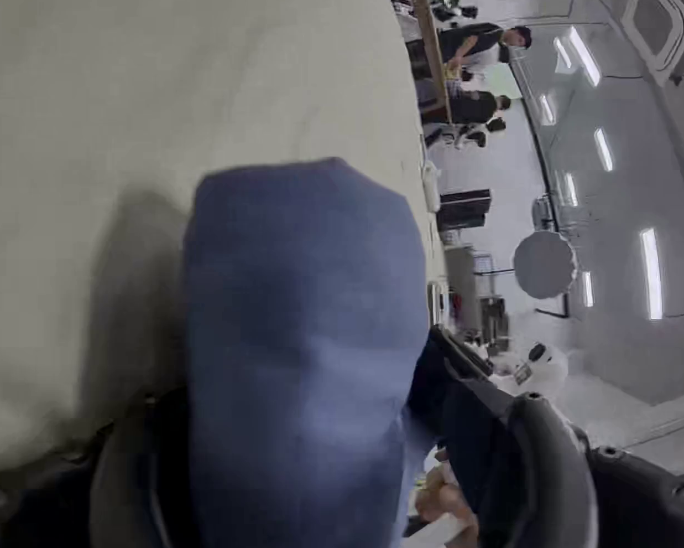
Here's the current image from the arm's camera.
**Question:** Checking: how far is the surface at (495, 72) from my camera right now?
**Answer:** In camera coordinates, the surface at (495, 72) has a depth of 4.17m.

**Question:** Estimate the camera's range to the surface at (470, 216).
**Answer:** Looking through the camera, the surface at (470, 216) is about 6.47m away.

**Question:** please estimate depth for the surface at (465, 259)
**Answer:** The picture puts the surface at (465, 259) at a depth of 3.56m.

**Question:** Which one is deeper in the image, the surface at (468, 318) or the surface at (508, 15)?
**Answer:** Of the surface at (508, 15) and the surface at (468, 318), the one farther from the camera is the surface at (508, 15).

